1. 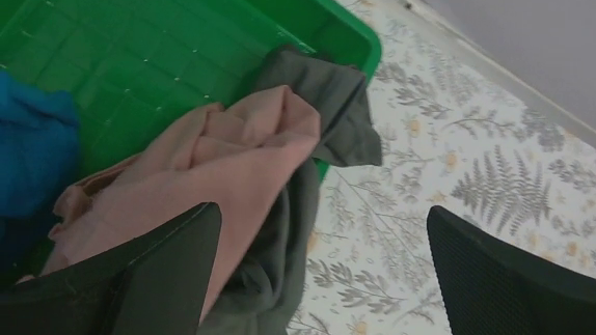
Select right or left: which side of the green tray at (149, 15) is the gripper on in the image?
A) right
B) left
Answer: A
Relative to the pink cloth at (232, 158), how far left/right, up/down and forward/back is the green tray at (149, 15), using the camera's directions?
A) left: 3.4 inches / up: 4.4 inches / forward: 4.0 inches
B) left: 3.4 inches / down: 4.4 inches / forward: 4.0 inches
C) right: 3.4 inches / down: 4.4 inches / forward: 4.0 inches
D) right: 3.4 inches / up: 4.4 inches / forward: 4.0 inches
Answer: A
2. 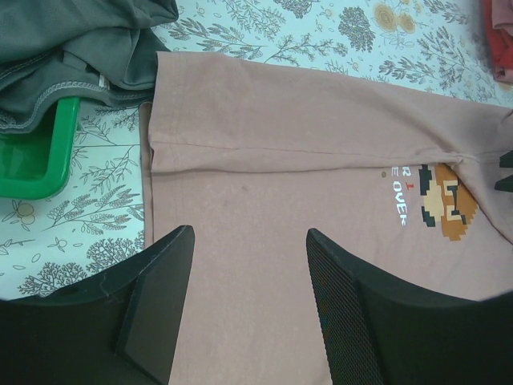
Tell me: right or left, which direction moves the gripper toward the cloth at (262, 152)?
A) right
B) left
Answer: A
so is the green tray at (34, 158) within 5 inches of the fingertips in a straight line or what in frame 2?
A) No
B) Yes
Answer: A
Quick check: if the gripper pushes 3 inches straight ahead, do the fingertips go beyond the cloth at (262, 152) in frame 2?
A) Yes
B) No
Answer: B
